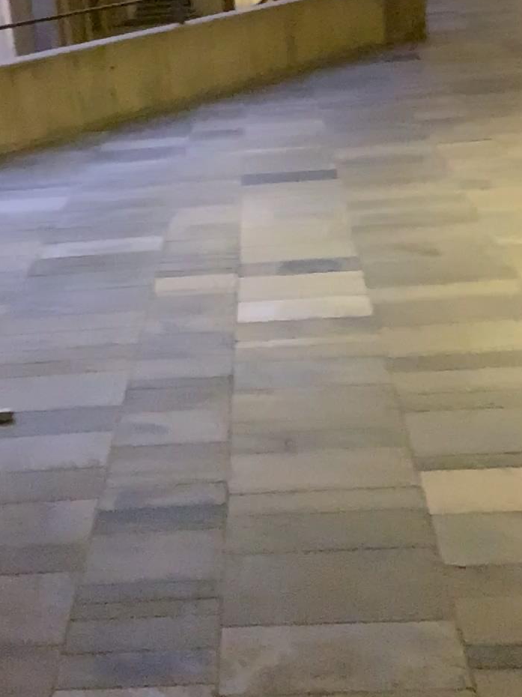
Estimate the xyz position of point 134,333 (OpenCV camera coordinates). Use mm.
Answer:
(-408, -47, 3849)

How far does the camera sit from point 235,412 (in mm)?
3267

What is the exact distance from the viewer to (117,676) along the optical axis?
2255 mm

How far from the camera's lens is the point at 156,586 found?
2.52 m

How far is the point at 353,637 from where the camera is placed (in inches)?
91.7

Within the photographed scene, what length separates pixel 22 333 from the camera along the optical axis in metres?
3.92

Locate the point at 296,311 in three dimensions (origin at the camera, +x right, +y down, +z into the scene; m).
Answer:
(0.12, -0.12, 3.93)

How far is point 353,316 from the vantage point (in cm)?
385

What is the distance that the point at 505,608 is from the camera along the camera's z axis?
238 cm

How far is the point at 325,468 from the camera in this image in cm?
295

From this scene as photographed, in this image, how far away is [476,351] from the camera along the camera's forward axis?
3.55 m
